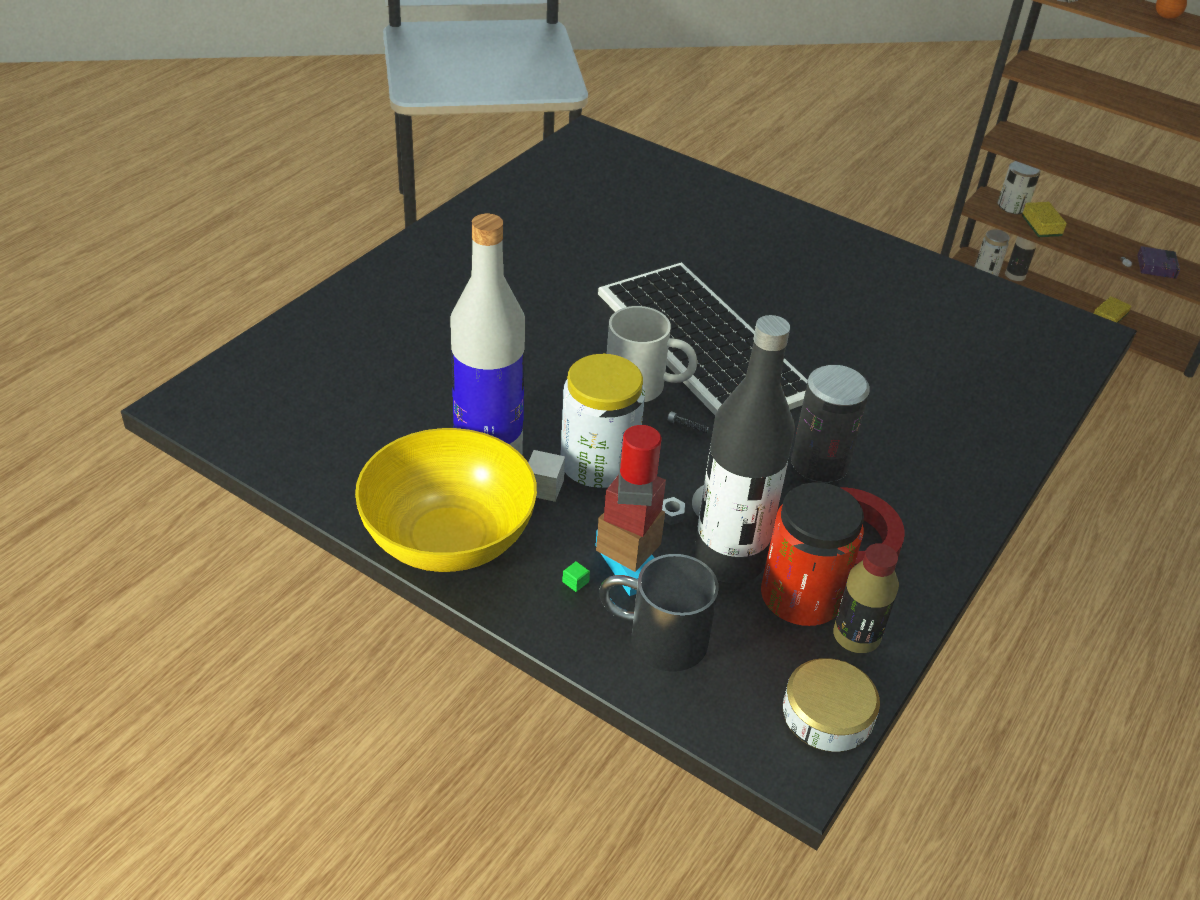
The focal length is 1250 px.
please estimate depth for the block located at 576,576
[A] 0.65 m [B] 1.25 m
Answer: B
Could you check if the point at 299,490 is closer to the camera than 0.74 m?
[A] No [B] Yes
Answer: A
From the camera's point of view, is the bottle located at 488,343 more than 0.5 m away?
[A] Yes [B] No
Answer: A
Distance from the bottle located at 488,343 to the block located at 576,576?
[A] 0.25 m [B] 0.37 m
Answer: A
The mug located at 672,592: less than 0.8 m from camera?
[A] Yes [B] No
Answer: B
